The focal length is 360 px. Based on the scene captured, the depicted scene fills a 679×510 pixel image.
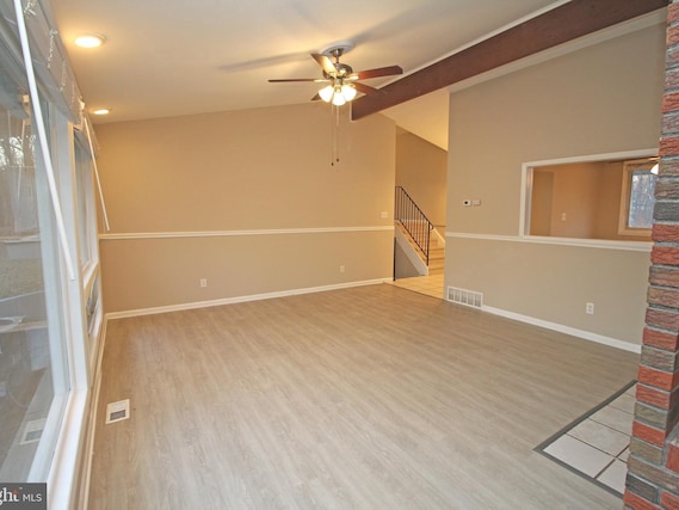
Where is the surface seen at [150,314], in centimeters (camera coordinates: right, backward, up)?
(-254, -493, -80)

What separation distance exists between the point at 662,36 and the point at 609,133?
83 cm

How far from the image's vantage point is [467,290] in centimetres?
517

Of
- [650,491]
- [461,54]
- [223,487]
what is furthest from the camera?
[461,54]

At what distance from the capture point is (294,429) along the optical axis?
2355mm

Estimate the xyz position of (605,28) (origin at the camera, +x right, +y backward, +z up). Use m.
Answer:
(2.26, -3.04, 1.93)

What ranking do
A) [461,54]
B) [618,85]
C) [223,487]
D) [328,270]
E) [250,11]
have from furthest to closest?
[328,270] > [461,54] > [618,85] > [250,11] > [223,487]

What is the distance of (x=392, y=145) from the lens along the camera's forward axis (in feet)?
21.9

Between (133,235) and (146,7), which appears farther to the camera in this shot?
(133,235)

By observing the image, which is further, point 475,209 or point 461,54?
point 475,209

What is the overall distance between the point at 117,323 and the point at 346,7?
4.34 metres

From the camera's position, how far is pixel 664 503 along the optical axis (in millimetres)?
1226

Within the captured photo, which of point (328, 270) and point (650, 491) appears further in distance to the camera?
point (328, 270)

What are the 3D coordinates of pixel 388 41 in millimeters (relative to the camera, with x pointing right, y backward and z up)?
(474, -3482, 2056)

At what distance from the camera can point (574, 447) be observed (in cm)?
214

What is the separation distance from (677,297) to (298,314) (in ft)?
13.5

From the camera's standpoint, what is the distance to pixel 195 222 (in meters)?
5.14

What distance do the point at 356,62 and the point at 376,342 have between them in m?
3.05

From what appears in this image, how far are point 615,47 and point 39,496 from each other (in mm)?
5030

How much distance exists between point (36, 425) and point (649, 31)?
5.10 m

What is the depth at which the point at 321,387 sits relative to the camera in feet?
9.51

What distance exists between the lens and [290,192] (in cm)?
580

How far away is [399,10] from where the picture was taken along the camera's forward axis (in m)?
2.85
